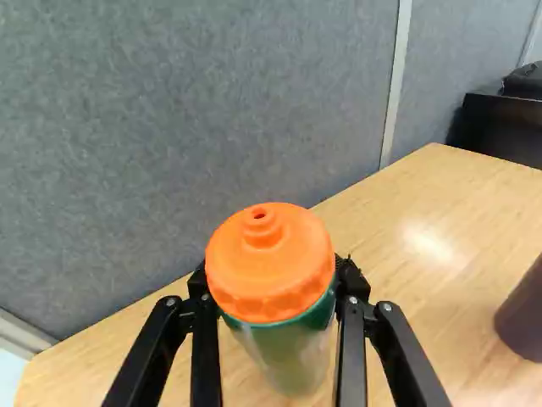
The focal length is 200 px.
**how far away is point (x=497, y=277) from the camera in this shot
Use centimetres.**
28.7

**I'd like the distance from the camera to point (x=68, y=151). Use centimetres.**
24.4

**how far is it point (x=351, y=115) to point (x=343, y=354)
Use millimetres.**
487

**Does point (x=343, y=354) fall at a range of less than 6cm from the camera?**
no

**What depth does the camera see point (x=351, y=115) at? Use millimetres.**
461

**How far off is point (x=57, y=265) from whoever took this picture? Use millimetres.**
291

